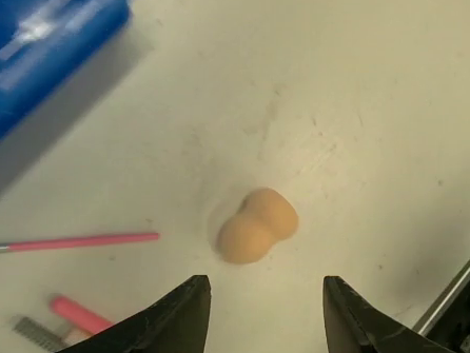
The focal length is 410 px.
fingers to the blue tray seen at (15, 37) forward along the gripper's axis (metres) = 0.134
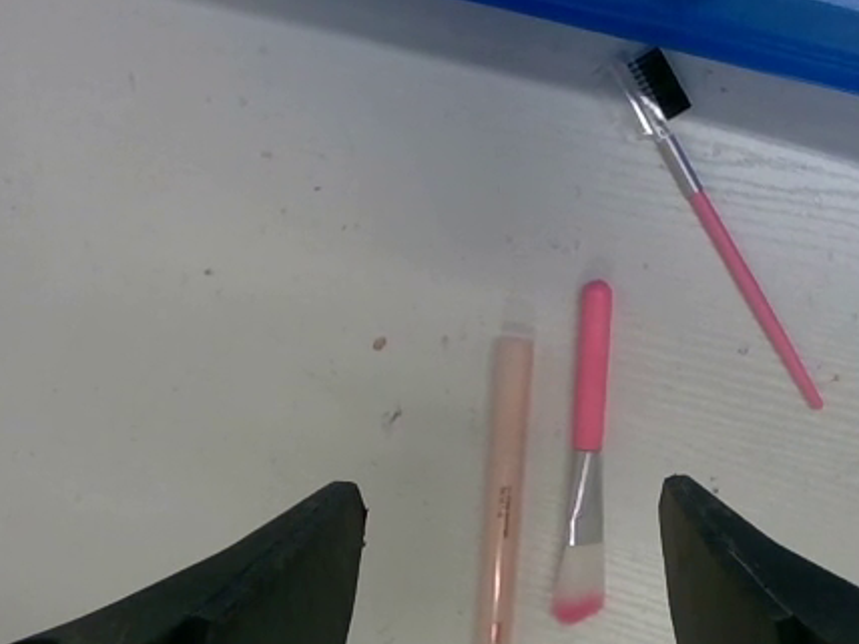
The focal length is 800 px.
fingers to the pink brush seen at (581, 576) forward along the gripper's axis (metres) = 0.054
